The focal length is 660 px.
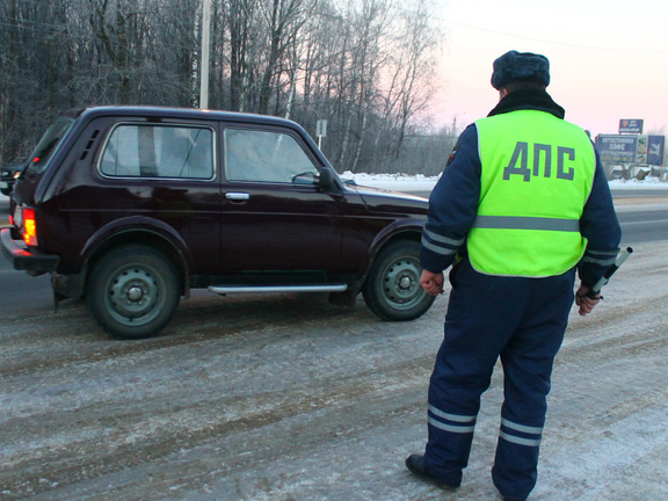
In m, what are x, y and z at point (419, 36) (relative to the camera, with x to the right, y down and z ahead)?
(5.48, -13.77, 42.20)

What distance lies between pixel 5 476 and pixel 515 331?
249cm

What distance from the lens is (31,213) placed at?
4.96 meters

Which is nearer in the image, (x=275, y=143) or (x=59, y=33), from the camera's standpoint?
(x=275, y=143)

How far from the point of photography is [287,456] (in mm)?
3399

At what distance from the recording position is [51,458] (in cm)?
330

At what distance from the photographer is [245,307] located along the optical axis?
6.54 m

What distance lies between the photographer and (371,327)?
238 inches

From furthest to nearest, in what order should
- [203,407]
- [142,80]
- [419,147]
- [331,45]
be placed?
[419,147]
[331,45]
[142,80]
[203,407]

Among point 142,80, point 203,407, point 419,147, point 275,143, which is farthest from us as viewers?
point 419,147

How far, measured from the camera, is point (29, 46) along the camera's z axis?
31.4 m

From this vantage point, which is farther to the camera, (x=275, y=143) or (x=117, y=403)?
(x=275, y=143)

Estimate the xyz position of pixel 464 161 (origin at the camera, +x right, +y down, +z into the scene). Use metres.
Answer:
(0.57, -0.39, 2.85)

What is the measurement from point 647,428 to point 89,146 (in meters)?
4.35

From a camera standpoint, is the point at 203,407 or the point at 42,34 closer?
the point at 203,407

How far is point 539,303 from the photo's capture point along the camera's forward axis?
2893 mm

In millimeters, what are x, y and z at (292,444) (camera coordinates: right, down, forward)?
(-222, 1049, 3536)

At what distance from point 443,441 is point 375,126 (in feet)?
135

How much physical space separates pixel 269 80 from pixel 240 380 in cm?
3305

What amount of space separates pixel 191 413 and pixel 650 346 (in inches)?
159

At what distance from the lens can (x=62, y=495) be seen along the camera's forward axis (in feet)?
9.69

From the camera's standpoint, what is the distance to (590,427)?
392cm

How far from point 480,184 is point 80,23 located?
32.7m
